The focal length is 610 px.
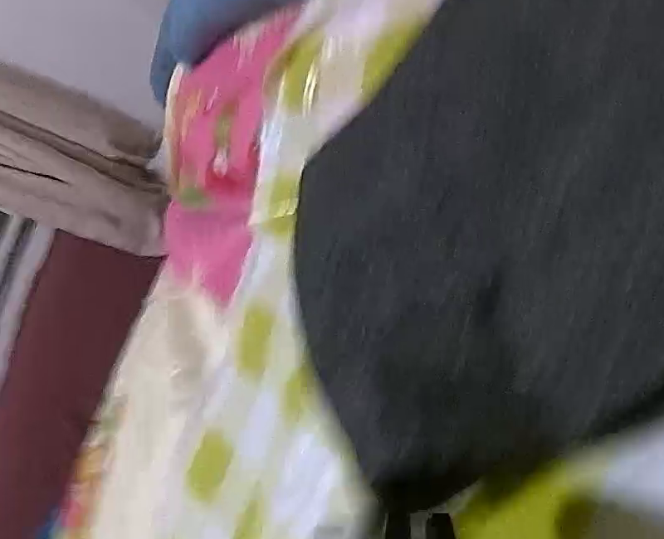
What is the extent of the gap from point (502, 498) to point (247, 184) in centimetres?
42.5

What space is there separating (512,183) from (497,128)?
0.084 ft

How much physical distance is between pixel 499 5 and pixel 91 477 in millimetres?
943

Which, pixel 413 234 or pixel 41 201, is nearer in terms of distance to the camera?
pixel 413 234

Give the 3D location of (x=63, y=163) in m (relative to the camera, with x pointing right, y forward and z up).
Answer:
(-0.874, 1.879, 0.369)

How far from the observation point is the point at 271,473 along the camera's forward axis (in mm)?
380

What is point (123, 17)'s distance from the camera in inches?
78.20

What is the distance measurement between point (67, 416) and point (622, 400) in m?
2.091

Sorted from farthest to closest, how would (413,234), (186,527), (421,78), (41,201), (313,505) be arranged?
1. (41,201)
2. (186,527)
3. (313,505)
4. (421,78)
5. (413,234)

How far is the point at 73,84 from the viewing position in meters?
2.003

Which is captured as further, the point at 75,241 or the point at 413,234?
the point at 75,241

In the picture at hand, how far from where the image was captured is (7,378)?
6.325 ft

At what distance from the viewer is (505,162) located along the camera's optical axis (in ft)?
0.669

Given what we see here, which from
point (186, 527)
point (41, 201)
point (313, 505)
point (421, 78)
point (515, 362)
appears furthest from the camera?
point (41, 201)

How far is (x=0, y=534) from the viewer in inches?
74.61

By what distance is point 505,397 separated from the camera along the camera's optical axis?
6.95 inches

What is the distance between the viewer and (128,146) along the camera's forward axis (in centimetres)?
202.1

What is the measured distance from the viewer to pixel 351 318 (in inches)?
9.22

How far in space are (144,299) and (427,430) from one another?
1.912m

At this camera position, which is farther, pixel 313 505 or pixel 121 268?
pixel 121 268

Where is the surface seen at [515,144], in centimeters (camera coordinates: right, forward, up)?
(6.1, 20.3, 4.4)

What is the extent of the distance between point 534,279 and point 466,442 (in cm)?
5.3

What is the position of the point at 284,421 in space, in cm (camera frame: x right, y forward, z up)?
(-3.2, 39.4, -9.7)
